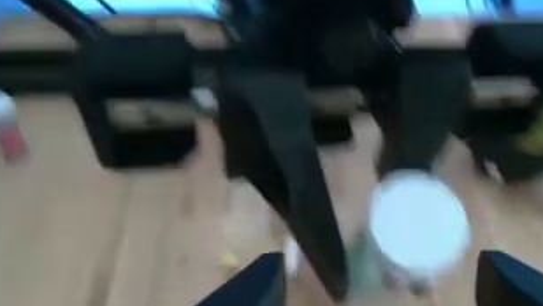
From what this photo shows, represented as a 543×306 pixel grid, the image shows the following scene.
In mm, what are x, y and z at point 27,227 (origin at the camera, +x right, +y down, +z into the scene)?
(-204, 64, 503)

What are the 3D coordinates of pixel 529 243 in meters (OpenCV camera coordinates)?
(0.221, 0.077, 0.463)

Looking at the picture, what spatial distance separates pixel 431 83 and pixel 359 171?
1.102ft

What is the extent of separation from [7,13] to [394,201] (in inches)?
28.94

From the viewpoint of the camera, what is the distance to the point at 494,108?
23.4cm

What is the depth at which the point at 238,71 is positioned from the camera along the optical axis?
20.5 centimetres

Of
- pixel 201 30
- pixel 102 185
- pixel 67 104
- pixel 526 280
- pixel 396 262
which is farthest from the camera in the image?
pixel 201 30

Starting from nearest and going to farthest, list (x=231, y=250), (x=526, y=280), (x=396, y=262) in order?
(x=526, y=280) → (x=396, y=262) → (x=231, y=250)

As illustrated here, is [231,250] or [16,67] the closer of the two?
[231,250]

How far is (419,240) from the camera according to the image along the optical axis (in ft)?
0.486

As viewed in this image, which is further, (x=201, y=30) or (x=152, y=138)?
(x=201, y=30)

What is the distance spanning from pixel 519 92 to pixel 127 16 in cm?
63.8

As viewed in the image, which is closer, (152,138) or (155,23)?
(152,138)

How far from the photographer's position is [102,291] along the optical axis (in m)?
0.449

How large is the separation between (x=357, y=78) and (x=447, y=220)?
8.4cm

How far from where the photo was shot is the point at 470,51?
22.6 cm

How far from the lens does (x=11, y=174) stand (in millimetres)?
554

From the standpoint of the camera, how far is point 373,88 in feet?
0.725

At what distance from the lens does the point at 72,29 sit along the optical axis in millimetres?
596

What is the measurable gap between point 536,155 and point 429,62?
31.4 cm

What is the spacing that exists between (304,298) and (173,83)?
27.4cm

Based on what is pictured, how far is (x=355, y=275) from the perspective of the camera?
18.1 cm

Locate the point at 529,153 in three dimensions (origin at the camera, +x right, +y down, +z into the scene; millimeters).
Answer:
(225, 1, 474)
